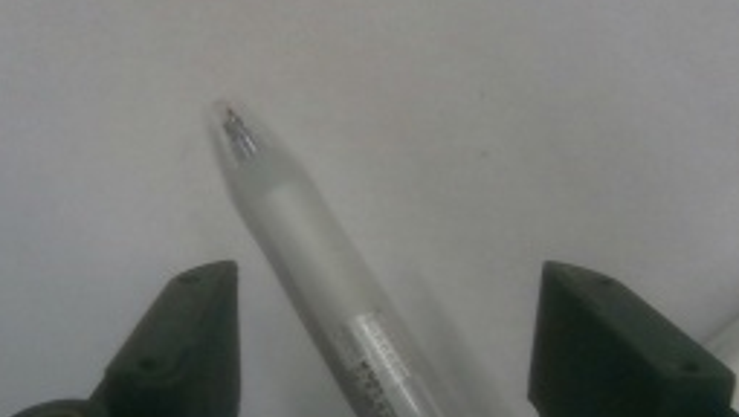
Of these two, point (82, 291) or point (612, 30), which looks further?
point (612, 30)

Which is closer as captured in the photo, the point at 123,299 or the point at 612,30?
the point at 123,299

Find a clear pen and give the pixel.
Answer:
(369, 363)

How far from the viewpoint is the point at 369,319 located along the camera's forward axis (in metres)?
0.13

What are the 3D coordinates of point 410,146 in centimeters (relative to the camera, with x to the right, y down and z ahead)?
(0.9, -1.3, 14.2)

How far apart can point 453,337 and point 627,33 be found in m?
0.09

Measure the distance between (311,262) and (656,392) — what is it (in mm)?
74

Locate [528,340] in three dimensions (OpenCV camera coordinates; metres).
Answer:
(0.033, 0.027, 0.131)

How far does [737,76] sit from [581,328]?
0.343 ft

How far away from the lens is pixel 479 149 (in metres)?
0.14

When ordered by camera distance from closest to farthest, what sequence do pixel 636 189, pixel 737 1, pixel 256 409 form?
pixel 256 409
pixel 636 189
pixel 737 1

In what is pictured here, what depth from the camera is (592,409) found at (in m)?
0.08

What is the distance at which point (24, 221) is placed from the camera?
126mm

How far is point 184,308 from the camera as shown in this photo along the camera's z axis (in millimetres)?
80

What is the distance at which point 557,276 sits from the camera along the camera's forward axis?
0.09 metres

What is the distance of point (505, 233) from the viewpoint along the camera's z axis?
13.8cm

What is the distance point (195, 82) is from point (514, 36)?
7.5 cm

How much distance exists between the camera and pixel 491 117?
0.15m
